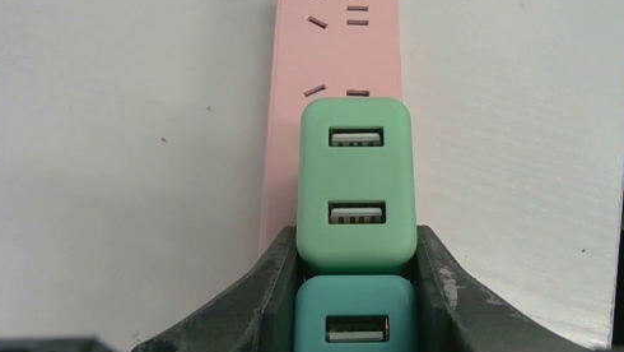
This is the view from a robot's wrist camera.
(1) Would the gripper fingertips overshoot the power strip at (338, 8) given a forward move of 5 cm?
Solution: nope
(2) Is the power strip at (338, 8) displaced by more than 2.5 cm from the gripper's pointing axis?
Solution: nope
